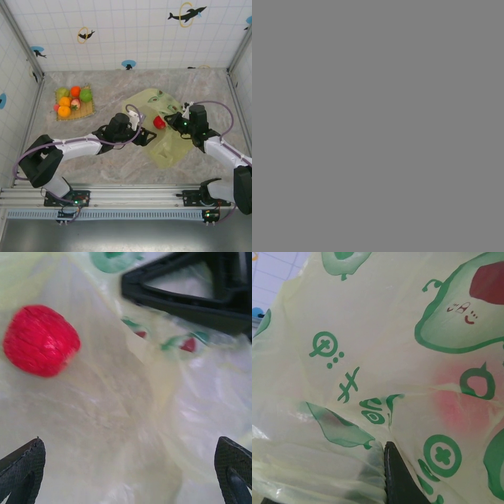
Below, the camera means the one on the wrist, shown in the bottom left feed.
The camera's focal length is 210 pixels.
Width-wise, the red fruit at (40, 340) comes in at 2.4 inches.
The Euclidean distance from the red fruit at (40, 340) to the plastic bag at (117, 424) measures 4.9 inches.
